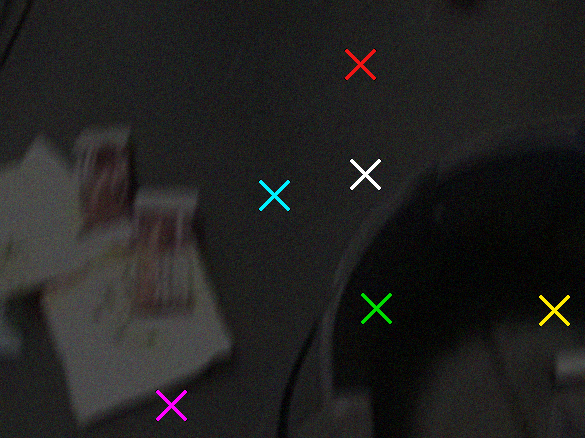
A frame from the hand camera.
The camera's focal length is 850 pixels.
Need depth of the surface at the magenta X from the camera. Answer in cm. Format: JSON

{"value_cm": 40.4}

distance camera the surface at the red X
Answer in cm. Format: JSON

{"value_cm": 48.5}

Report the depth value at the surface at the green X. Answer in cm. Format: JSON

{"value_cm": 31.9}

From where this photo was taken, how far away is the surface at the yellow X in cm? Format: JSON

{"value_cm": 39.1}

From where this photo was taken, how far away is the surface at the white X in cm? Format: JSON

{"value_cm": 45.2}

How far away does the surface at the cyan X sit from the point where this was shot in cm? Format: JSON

{"value_cm": 45.1}

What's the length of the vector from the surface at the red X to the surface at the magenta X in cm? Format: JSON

{"value_cm": 21.4}

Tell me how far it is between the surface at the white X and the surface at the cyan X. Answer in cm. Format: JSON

{"value_cm": 4.9}

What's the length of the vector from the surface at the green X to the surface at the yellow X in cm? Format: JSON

{"value_cm": 11.7}

